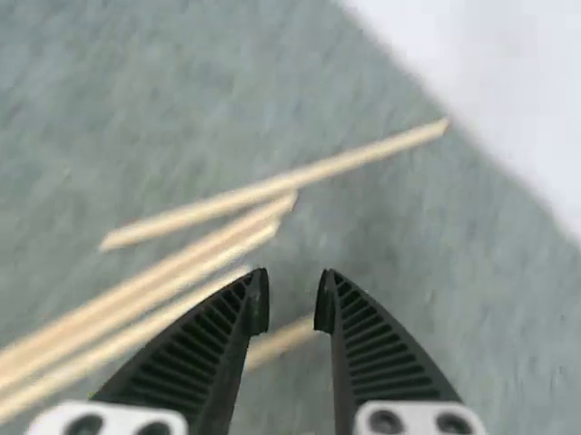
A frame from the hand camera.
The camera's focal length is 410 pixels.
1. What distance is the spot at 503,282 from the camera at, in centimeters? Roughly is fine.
Around 26 centimeters.
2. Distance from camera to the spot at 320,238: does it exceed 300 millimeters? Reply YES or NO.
NO
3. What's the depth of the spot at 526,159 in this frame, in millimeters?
I'd estimate 262 millimeters.
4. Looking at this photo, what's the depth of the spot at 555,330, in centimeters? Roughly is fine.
Estimated at 27 centimeters.
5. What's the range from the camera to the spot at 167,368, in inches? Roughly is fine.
Roughly 3 inches.
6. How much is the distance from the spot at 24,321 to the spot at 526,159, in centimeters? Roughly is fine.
It comes to 28 centimeters.
